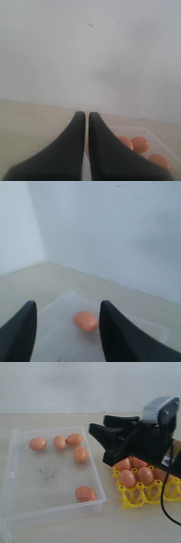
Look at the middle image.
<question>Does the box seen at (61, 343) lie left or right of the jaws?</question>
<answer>left</answer>
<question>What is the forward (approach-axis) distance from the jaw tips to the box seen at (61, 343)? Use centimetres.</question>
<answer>21.6</answer>
